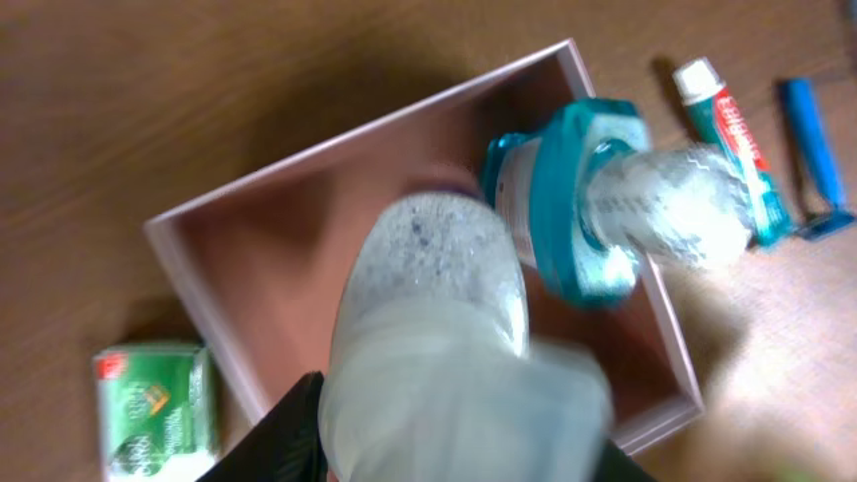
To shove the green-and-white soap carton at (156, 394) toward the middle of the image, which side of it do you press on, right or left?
left

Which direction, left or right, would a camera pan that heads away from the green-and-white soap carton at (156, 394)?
right

